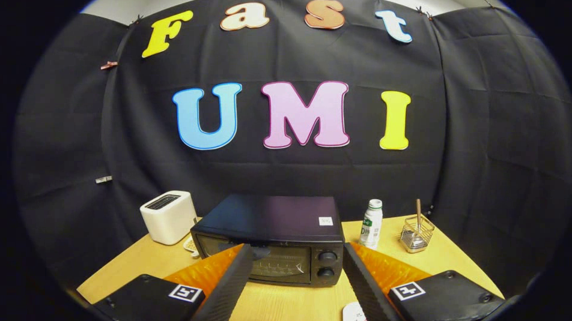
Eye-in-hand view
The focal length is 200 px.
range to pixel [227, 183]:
83 centimetres.
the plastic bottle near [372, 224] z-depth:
49 centimetres.
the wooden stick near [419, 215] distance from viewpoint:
50 centimetres.
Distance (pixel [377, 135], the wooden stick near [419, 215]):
44 centimetres.
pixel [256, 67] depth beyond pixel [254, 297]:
40 centimetres.
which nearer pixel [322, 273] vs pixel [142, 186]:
Pixel [322, 273].
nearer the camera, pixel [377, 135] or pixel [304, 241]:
Pixel [304, 241].
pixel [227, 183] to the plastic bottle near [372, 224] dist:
61 centimetres.
